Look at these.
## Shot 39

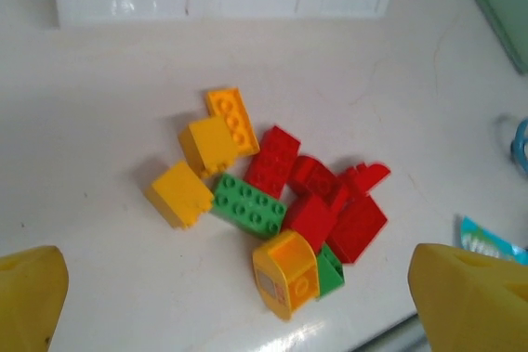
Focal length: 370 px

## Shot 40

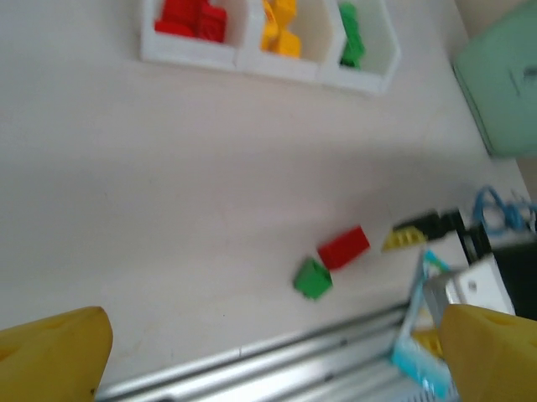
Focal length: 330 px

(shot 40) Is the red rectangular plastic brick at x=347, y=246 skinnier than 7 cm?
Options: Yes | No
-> Yes
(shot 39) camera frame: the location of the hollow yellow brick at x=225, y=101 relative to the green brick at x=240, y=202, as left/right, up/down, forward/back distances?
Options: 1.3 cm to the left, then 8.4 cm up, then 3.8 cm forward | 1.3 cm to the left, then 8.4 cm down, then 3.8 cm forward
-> 1.3 cm to the left, then 8.4 cm up, then 3.8 cm forward
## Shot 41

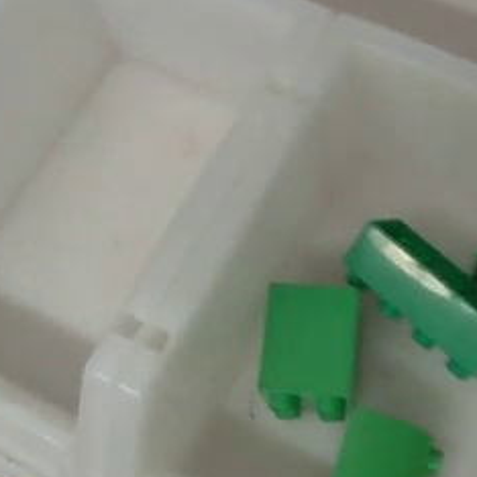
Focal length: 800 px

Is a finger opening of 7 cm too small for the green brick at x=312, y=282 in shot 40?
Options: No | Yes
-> No
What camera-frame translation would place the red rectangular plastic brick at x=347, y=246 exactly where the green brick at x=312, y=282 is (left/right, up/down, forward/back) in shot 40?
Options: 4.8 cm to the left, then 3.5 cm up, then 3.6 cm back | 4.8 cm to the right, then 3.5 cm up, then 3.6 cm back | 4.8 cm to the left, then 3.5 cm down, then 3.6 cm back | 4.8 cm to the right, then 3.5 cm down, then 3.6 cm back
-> 4.8 cm to the left, then 3.5 cm down, then 3.6 cm back
